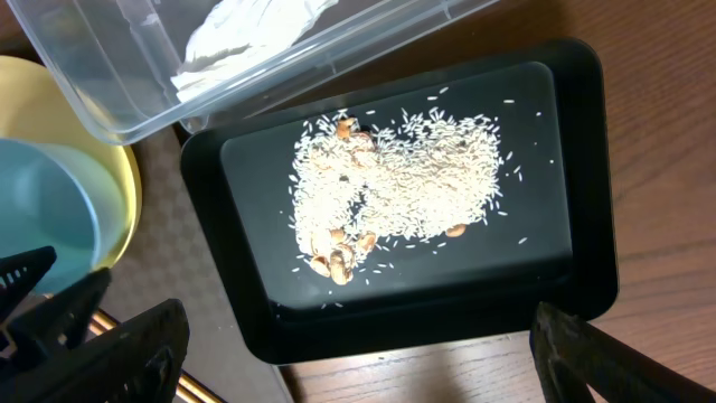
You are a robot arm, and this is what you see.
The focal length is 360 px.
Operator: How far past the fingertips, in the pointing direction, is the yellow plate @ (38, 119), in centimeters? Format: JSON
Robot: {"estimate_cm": 21.5}
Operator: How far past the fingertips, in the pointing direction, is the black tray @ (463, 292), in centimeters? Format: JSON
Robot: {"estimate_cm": 16.5}
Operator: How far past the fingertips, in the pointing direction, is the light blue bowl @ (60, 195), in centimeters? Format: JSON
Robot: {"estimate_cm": 20.5}
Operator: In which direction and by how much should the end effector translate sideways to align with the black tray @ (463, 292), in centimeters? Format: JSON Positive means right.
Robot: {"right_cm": 8.7}
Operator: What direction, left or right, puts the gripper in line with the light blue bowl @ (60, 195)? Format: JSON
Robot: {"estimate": "left"}
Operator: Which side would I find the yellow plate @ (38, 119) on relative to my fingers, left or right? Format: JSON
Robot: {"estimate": "left"}
